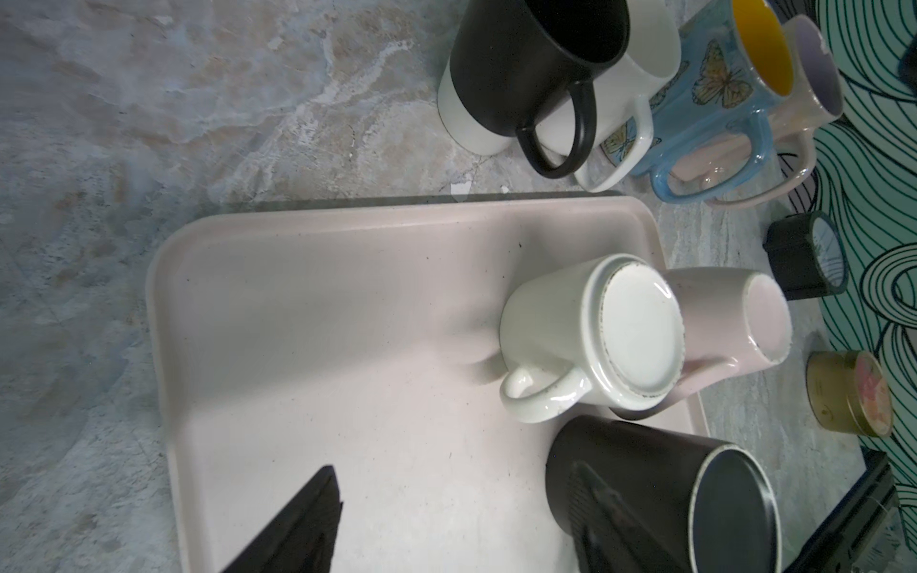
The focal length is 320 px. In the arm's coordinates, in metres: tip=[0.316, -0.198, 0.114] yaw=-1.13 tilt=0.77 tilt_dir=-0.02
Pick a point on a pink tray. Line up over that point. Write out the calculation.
Pink tray: at (297, 323)
Going straight down, the gripper lands at: (378, 425)
Error right in the picture ≈ -0.047 m
Error up in the picture ≈ 0.053 m
Picture right, in the arm's axes = (cos(yaw), sin(yaw)) = (cos(-1.13), sin(-1.13)) = (0.427, -0.904)
Picture up, in the arm's axes = (-sin(yaw), cos(yaw)) = (0.904, 0.427)
Move = error right · picture right + error up · picture up = -0.047 · (0.427, -0.904) + 0.053 · (0.904, 0.427) = (0.028, 0.065) m
Target = tip + move = (0.316, -0.198) + (0.028, 0.065) = (0.344, -0.133) m
Length of the move = √(0.028² + 0.065²) = 0.071 m
Lined up to begin with (within 0.02 m)? 0.071 ≥ 0.02, so no
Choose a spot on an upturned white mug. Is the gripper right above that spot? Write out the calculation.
Upturned white mug: at (640, 332)
Going straight down, the gripper lands at: (378, 425)
Error right in the picture ≈ 0.125 m
Error up in the picture ≈ 0.047 m
Picture right, in the arm's axes = (cos(yaw), sin(yaw)) = (cos(-1.13), sin(-1.13)) = (0.427, -0.904)
Picture up, in the arm's axes = (-sin(yaw), cos(yaw)) = (0.904, 0.427)
Move = error right · picture right + error up · picture up = 0.125 · (0.427, -0.904) + 0.047 · (0.904, 0.427) = (0.096, -0.093) m
Target = tip + move = (0.316, -0.198) + (0.096, -0.093) = (0.412, -0.291) m
Length of the move = √(0.096² + (-0.093)²) = 0.134 m
Lined up (within 0.02 m)? 0.134 ≥ 0.02, so no
